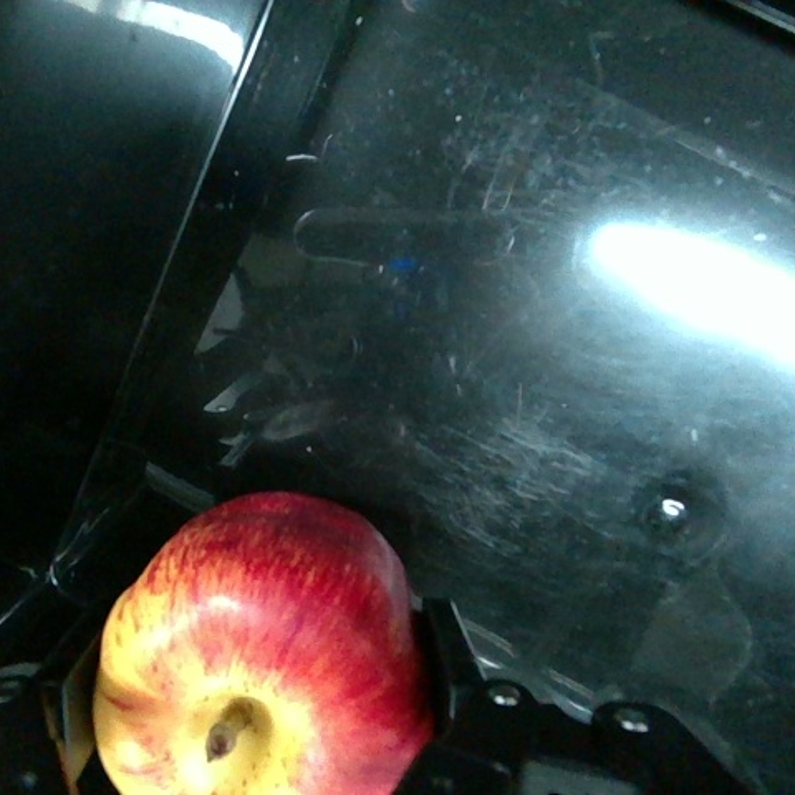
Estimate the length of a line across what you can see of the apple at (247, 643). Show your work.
Real size ≈ 6.1 cm
Edge pixels: (101, 643), (416, 643)
Size in the image = 416 - 101 = 315 px
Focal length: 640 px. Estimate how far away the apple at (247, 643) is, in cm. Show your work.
Depth = focal length * real size / size in the image = 640 * 6.1 / 315 = 12.4 cm
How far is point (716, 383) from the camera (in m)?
0.158
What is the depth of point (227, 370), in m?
0.175
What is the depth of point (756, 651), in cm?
17.3
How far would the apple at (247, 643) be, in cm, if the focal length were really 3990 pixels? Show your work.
Depth = focal length * real size / size in the image = 3990 * 6.1 / 315 = 77.3 cm
